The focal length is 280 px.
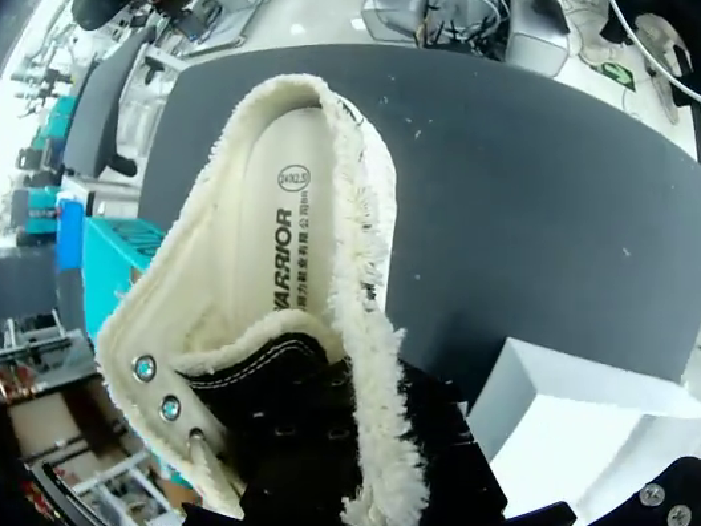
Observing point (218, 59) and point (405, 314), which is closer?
point (405, 314)

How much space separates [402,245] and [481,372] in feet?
0.638

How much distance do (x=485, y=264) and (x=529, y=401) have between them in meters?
0.171

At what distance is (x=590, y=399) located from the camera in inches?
6.12

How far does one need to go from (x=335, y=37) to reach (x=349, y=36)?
0.080m

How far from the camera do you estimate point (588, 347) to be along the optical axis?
0.845ft

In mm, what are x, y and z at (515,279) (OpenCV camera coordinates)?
(195, 21, 292)

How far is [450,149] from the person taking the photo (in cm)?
30.6

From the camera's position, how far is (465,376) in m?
0.320

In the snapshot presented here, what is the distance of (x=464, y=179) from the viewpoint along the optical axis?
30.4 cm

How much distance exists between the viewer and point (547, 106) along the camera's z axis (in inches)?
10.04

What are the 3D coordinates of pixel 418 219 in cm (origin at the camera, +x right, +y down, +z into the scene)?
(8.2, -5.2, 32.8)

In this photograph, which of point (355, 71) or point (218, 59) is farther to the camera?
point (218, 59)

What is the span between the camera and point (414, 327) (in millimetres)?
339

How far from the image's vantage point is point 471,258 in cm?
30.9

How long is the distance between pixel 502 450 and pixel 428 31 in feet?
4.019

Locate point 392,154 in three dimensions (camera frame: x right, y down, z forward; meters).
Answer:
(0.051, -0.135, 0.329)

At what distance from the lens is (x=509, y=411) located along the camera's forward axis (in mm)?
209

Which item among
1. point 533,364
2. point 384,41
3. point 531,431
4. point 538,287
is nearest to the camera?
point 531,431

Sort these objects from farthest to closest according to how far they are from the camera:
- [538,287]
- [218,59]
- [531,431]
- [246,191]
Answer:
1. [218,59]
2. [538,287]
3. [531,431]
4. [246,191]

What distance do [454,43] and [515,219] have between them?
987 millimetres

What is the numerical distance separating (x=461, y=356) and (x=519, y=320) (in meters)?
0.086

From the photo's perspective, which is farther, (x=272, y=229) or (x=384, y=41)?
(x=384, y=41)
